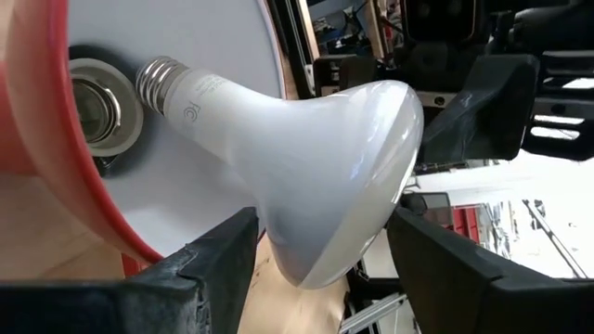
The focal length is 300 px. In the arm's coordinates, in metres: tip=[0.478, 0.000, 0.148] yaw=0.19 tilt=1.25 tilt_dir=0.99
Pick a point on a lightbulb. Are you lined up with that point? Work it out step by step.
Lightbulb: at (316, 158)
Spot straight below the gripper: (73, 248)
Offset right in the image ≈ -0.021 m (as if seen from straight overhead; perspective puts the point's pixel right of the landing spot)
Offset up in the image ≈ 0.015 m
Image right, in the arm's axes = (cos(yaw), sin(yaw)) = (cos(0.19), sin(0.19)) = (0.982, 0.189)
Image up, in the arm's axes = (-sin(yaw), cos(yaw)) = (-0.189, 0.982)
Move = offset right × image right + offset up × image up = -0.021 × (0.982, 0.189) + 0.015 × (-0.189, 0.982) = (-0.023, 0.011) m
New position = tip + move = (0.478, 0.000) + (-0.023, 0.011) = (0.455, 0.011) m
Length of the move = √((-0.023)² + 0.011²) = 0.025 m
Lined up (within 0.02 m)? 0.025 ≥ 0.02, so no
